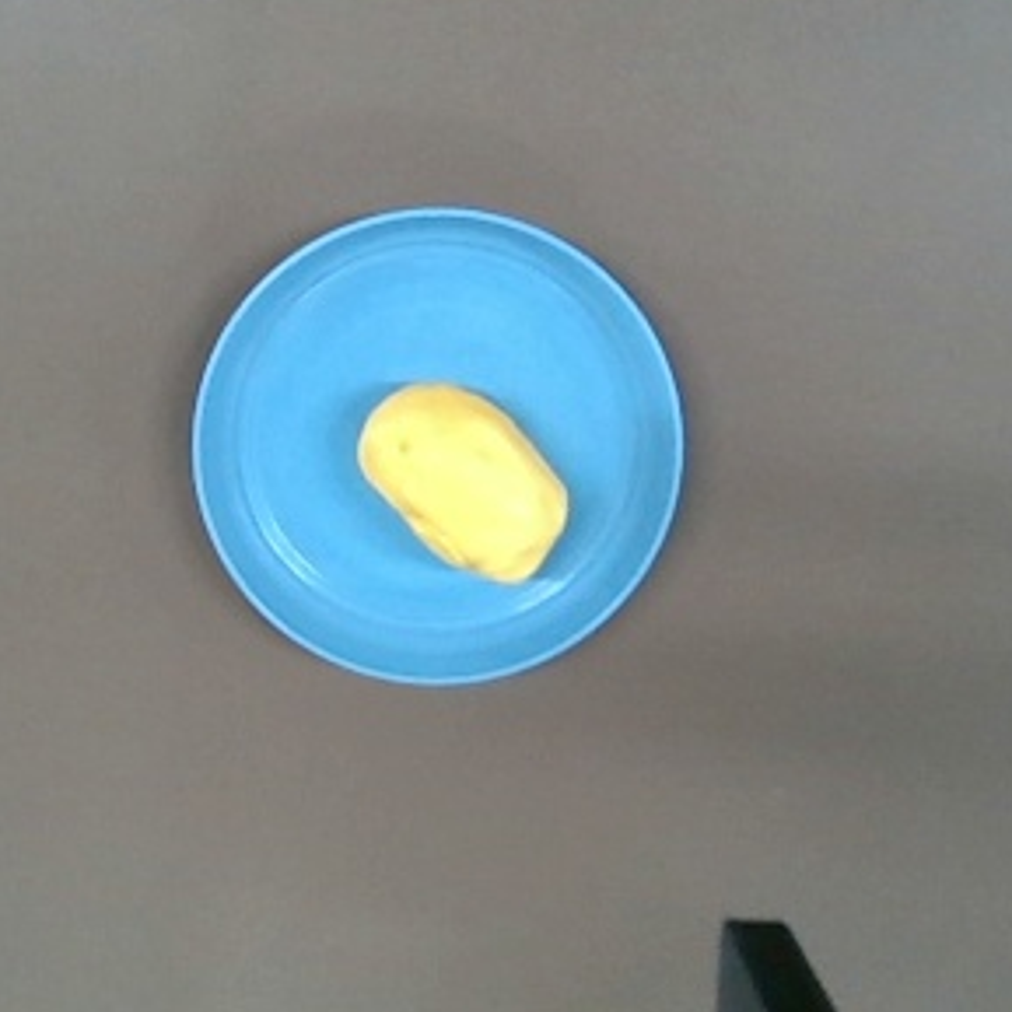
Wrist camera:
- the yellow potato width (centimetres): 5.6
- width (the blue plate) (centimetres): 19.7
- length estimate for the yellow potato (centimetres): 8.8
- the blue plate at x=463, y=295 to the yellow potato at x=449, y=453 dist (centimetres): 6.9
